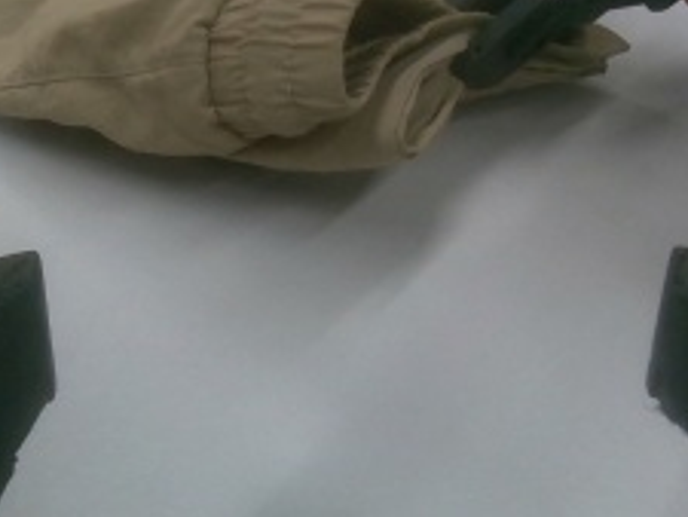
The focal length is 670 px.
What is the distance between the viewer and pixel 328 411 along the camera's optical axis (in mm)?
172

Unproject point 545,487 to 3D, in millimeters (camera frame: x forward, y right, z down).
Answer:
(163, 47, 54)

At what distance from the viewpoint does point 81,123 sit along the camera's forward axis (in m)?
0.23

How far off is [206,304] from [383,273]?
0.183 ft

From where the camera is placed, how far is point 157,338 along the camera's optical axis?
0.18 meters

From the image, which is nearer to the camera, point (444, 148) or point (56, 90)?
point (56, 90)

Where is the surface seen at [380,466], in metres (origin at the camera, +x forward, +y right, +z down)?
(0.162, 0.008, 0.050)

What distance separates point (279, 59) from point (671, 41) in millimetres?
252

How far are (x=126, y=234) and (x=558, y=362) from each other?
0.451 feet

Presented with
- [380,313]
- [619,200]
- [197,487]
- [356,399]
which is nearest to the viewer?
[197,487]

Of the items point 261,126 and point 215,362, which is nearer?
point 215,362

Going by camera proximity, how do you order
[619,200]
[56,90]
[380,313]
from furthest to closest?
[619,200]
[56,90]
[380,313]

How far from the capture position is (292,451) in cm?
16.3

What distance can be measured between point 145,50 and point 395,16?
0.274 feet

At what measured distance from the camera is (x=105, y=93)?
218 millimetres

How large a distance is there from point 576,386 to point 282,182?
4.67 inches

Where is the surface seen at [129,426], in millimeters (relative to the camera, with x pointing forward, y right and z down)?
(163, -54, 42)

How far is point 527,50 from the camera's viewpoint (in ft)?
0.77

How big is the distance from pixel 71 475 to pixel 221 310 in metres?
0.06

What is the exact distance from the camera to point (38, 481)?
0.491ft

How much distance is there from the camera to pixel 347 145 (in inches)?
8.32

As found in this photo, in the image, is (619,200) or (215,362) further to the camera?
(619,200)

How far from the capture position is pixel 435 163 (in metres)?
0.26
